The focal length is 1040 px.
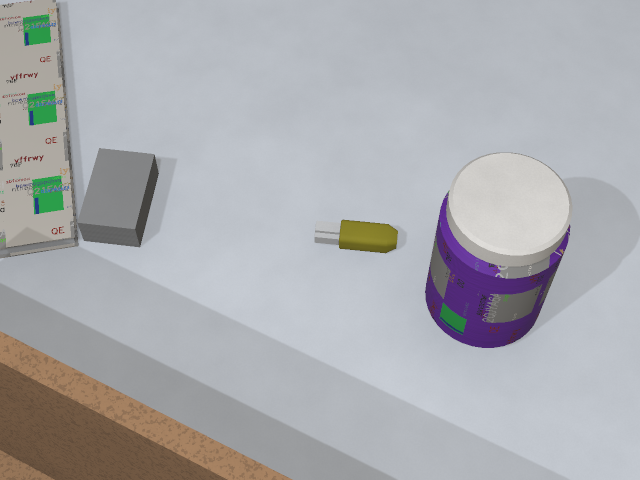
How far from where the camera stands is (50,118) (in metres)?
0.666

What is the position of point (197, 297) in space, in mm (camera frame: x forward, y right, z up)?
(612, -72, -34)

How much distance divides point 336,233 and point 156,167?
122 millimetres

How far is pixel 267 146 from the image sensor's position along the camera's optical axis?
2.196ft

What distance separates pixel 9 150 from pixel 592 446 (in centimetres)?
39.2

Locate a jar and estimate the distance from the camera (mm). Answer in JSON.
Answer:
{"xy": [497, 248], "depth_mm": 506}

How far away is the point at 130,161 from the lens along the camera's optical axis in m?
0.637

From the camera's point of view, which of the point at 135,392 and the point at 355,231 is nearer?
the point at 135,392

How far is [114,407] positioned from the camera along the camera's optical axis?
0.396 m

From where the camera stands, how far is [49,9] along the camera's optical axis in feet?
2.345

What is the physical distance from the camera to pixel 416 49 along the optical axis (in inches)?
28.04

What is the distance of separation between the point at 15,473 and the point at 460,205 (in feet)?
0.898

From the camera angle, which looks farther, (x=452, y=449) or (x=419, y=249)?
(x=419, y=249)

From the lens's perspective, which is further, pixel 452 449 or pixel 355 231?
pixel 355 231

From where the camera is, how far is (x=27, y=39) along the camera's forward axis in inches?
27.58

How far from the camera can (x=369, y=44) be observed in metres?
0.714

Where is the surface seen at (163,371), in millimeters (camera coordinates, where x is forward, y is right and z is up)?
(588, -88, -74)

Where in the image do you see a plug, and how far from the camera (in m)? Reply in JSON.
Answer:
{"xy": [357, 235], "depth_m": 0.619}

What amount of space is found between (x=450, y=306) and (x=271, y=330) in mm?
106
